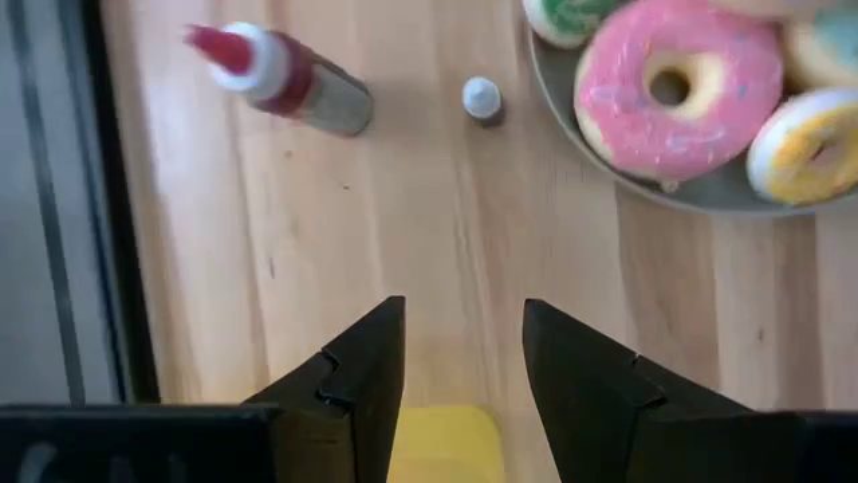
Which way do we move the plate located at <566, 114> to line it up with the gripper, right or left in the photo?
(A) right (B) left
-> (B) left
Select right or left: where are the gripper jaws relative to the small white-capped bottle in the photo?
(A) left (B) right
-> (A) left
Is it true that advancing the gripper 300 mm would make its fingertips undershoot the plate located at <566, 114>?
(A) Yes (B) No
-> (B) No
